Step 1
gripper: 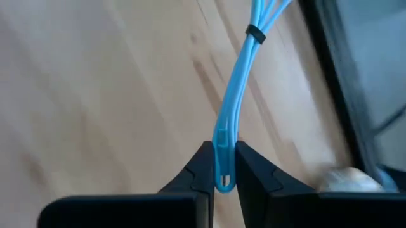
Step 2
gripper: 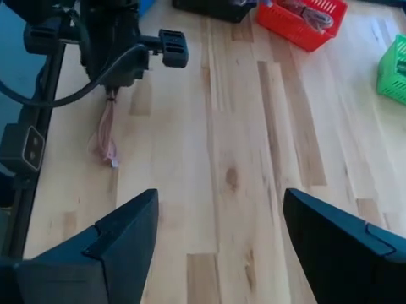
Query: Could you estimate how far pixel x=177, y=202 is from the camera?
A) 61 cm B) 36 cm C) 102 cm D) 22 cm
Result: B
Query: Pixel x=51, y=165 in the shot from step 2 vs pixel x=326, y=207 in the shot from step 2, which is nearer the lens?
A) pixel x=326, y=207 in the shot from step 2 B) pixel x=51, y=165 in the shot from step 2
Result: A
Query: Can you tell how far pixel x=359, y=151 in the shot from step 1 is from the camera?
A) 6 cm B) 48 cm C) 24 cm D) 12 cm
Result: C
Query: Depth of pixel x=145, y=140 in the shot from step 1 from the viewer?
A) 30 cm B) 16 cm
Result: B
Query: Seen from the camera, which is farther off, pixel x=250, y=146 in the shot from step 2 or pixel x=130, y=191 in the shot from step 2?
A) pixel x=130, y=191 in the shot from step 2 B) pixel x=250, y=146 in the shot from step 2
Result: B
